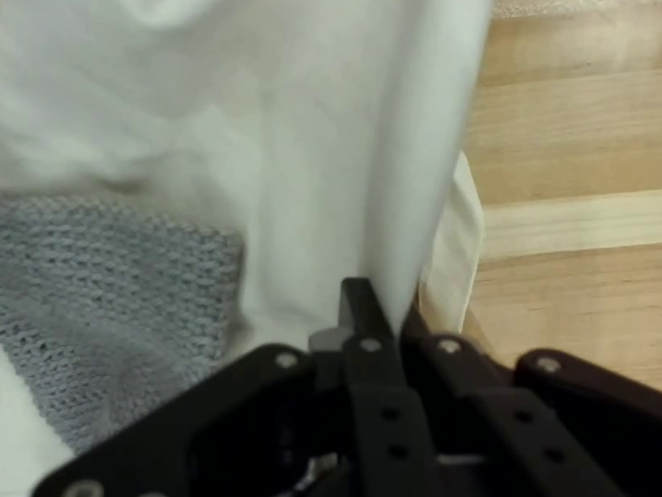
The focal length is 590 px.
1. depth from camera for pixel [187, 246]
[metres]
0.222
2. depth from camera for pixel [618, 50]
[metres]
0.255
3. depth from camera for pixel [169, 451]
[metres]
0.089
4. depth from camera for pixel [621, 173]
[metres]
0.276
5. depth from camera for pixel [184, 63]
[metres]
0.218
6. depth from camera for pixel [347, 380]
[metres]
0.110
